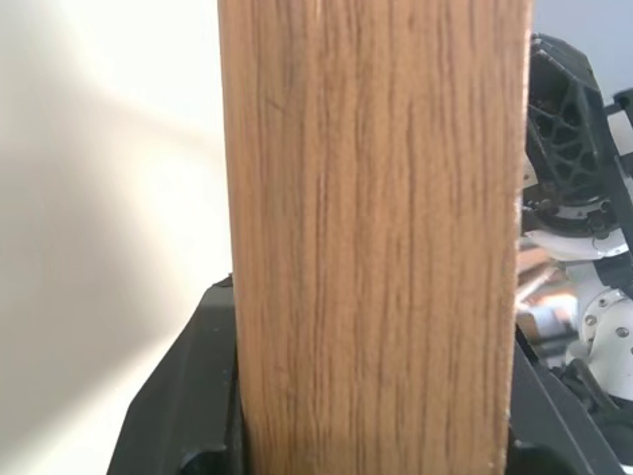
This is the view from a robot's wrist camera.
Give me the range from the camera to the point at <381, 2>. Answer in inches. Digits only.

2.0

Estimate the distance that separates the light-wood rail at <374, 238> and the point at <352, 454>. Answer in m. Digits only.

0.024

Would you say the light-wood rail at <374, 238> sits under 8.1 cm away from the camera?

yes

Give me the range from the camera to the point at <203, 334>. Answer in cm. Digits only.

7.0

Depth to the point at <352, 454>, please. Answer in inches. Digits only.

2.2

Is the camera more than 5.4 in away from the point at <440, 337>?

no

